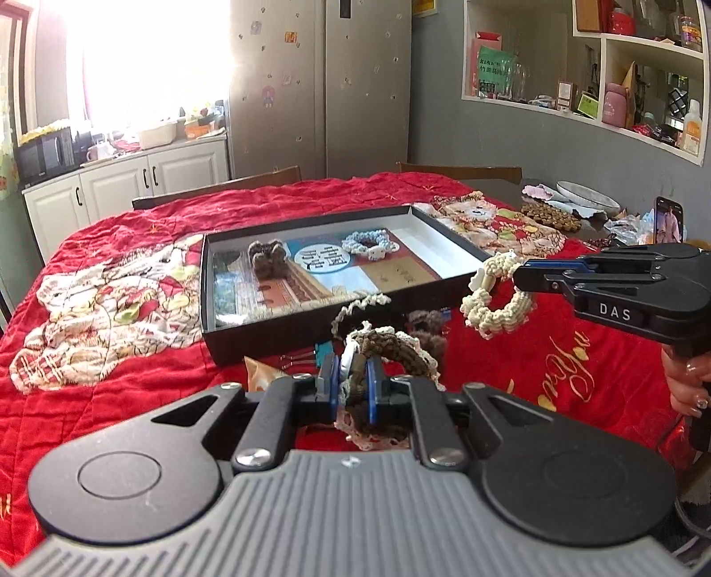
Width of the fuzzy brown scrunchie please.
Answer:
43 mm
Depth estimate for the fuzzy brown scrunchie, please.
Answer:
372 mm
The bead mat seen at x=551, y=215 is how far from the camera?
Answer:
658 mm
